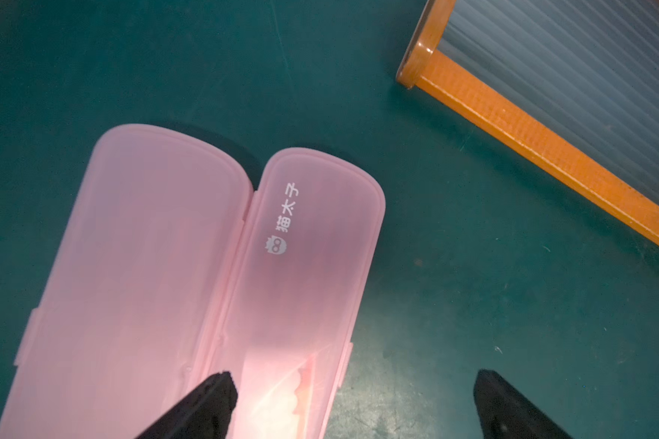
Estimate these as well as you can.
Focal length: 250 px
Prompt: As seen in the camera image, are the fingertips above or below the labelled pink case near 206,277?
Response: below

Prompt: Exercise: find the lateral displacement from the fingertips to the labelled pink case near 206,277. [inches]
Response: 3.2 inches to the left

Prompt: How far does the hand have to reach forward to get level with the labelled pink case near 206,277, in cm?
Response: 5.1 centimetres

